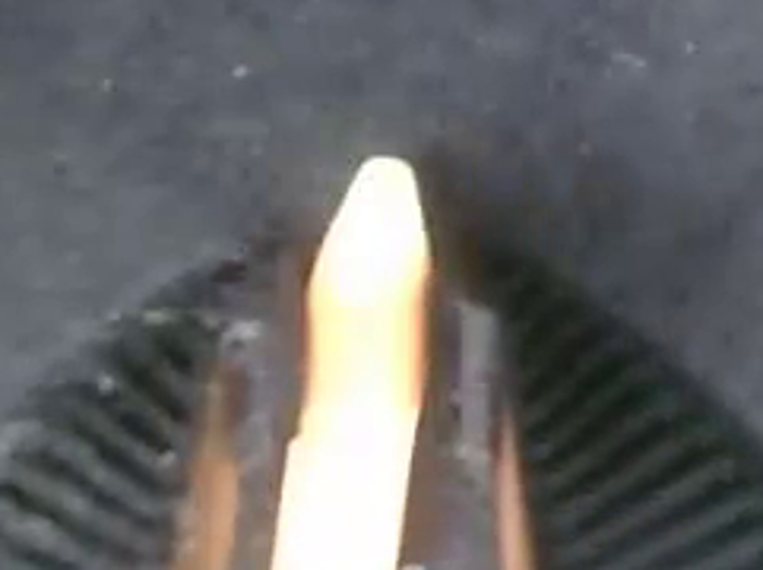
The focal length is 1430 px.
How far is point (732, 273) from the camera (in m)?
0.120
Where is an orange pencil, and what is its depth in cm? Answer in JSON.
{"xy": [353, 425], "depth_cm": 12.3}
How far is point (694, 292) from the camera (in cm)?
12.1
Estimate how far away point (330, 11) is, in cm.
11.0
